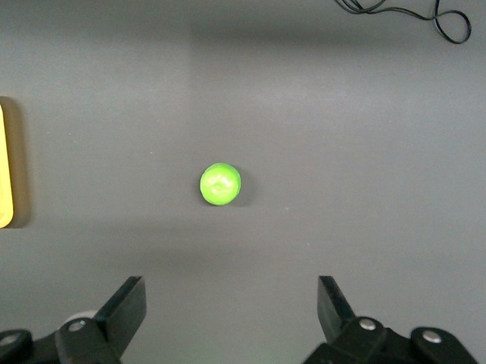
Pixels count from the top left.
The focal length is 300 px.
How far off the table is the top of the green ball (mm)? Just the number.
72
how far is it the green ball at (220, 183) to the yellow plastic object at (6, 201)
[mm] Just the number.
430
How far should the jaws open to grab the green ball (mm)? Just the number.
73
